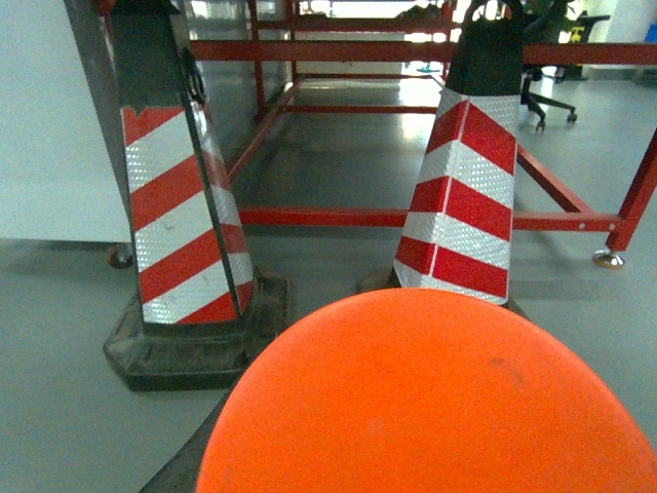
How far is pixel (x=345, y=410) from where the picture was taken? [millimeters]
73 mm
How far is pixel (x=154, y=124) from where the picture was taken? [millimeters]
654 mm
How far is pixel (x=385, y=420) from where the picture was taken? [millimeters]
71 mm
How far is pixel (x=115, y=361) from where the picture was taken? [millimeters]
791 mm
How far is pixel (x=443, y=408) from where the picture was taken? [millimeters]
73 mm
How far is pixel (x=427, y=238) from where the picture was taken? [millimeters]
809 mm
